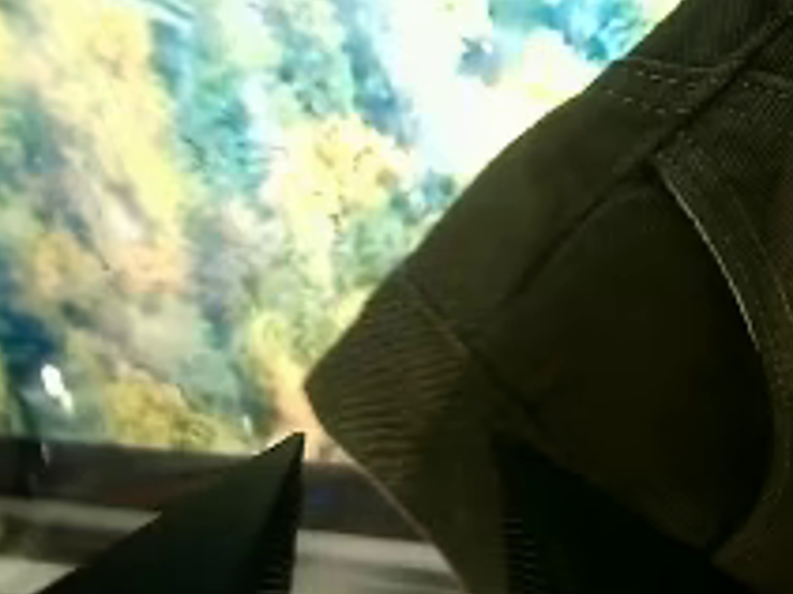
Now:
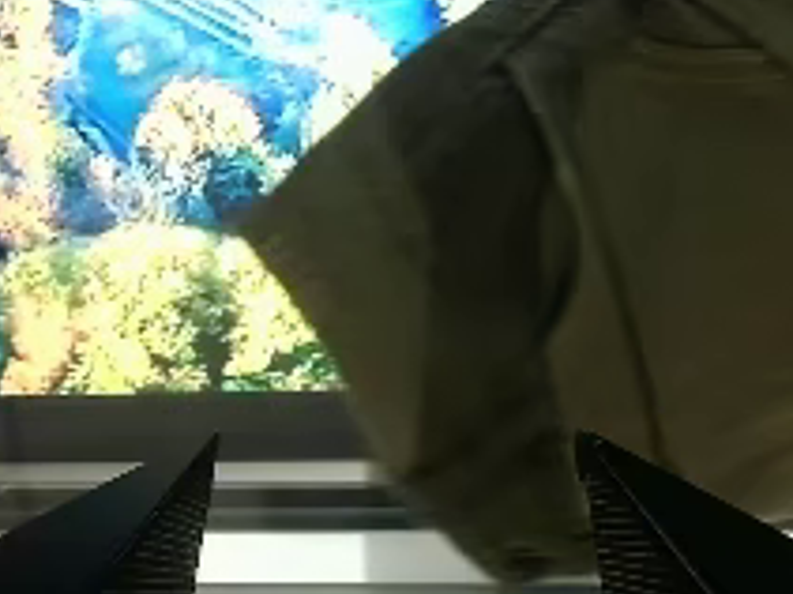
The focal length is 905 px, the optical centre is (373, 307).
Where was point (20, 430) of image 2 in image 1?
[102, 487]
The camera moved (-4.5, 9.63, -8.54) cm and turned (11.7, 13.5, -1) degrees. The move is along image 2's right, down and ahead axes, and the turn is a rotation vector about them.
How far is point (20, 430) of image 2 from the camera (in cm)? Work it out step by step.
Same point in image 1: (102, 487)
Lens distortion: small
Corrected for the turn = (102, 487) rotated by (-11.7, -13.5, 1) degrees = (-189, 717)
Disparity in y = 717 - 430 = 287 px
Pixels from centre = 717 - 307 = 410 px
Depth = (focal length * move down - pixels from centre * move ahead) / disparity = (905 * 9.63 - 410 * (-8.54)) / 287 = (8715.15 - (-3501.4)) / 287 = 12216.55 / 287 = 42.6 cm
